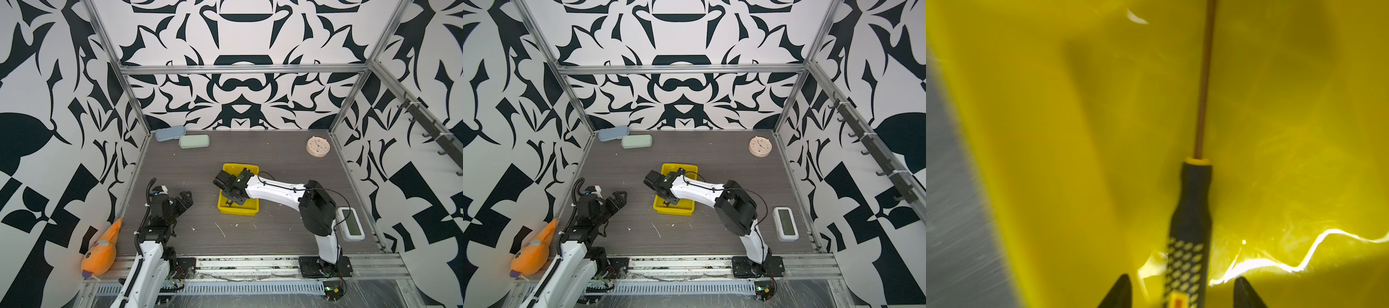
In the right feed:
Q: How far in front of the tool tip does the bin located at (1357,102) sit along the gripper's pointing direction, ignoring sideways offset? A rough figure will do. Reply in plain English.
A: Along the gripper's pointing direction, the bin located at (1357,102) lies ahead of the fingertips by 0.05 meters.
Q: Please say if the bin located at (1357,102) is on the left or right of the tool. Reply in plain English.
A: Aligning the TCP with the bin located at (1357,102) requires a shift to the right.
